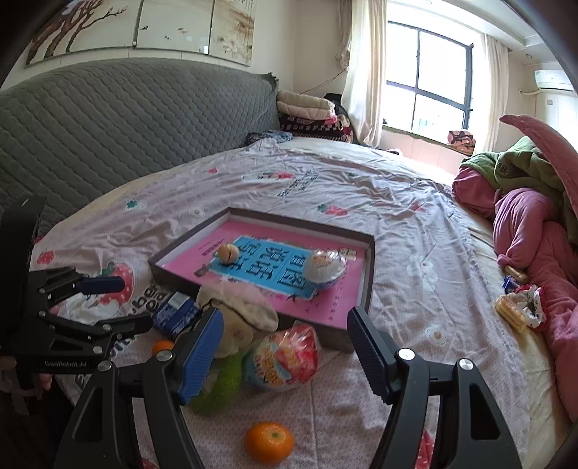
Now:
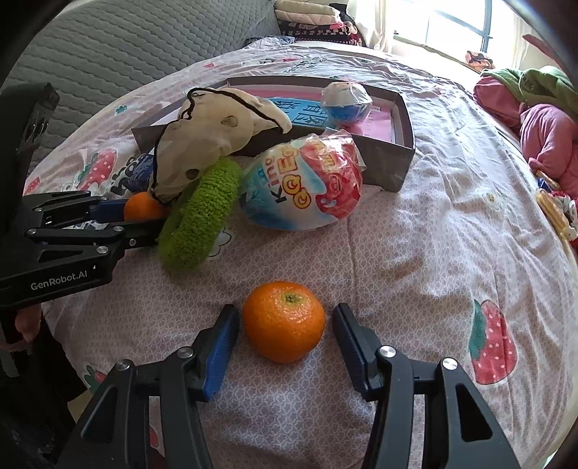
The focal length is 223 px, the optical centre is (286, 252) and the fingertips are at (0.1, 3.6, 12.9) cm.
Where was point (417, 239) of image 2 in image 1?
[357, 391]
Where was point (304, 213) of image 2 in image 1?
[279, 387]
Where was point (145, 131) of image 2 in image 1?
[160, 270]
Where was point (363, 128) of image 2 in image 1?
[336, 288]
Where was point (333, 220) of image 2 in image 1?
[299, 385]
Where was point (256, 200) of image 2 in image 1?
[251, 381]
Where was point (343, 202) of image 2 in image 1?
[303, 378]
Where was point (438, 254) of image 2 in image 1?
[371, 401]
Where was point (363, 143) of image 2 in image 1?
[326, 329]
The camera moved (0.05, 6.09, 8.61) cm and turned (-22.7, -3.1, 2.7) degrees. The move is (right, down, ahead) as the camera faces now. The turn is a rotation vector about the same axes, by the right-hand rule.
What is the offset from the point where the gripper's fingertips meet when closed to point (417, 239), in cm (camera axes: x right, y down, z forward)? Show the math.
In image 1: (357, 391)
Lens distortion: large, but it mostly cancels out here
Corrected for the turn = (357, 391) rotated by (22.7, 3.1, -2.7) degrees = (363, 286)
Parallax in x = 363 - 417 = -54 px
Pixels from centre = 363 - 286 = 77 px
Depth = (focal length * move right - pixels from centre * move ahead) / parallax = (223 * 0.05 - 77 * 8.61) / (-54) = (11.15 - 662.97) / (-54) = -651.82 / (-54) = 12.1 cm
Right of the camera ~ 8.1 cm
Down from the camera ~ -0.8 cm
From the fingertips = (right, down, depth) - fingertips = (8.1, -0.8, 12.1) - (0.1, 3.6, 12.9) = (8.0, -4.4, -0.8) cm
Would the fingertips close on that exact spot? no
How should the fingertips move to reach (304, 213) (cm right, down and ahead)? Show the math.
In image 1: (279, 387)
Lens distortion: too large to triangulate
Depth by eye ~ 11.0 cm
Right of the camera = (x - centre x) * depth / focal length = (304 - 286) * 11.0 / 223 = 0.9 cm
Down from the camera = (y - centre y) * depth / focal length = (213 - 252) * 11.0 / 223 = -1.9 cm
From the fingertips = (right, down, depth) - fingertips = (0.9, -1.9, 11.0) - (0.1, 3.6, 12.9) = (0.8, -5.5, -1.9) cm
Would the fingertips close on that exact spot? no
